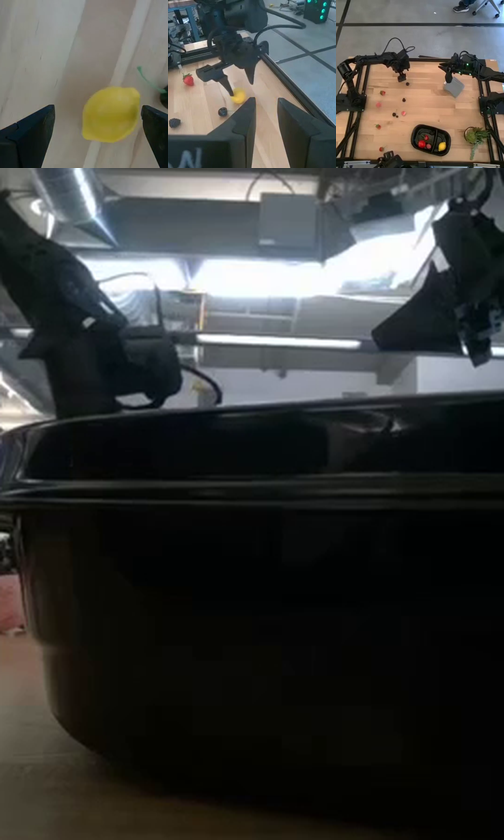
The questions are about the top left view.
* **planar TCP move to the yellow lemon @ <111, 114>:** Right: 1.0 centimeters / down: 0.6 centimeters.
* **forward gap from the fingertips along the gripper's axis to the yellow lemon @ <111, 114>:** 0.7 centimeters.
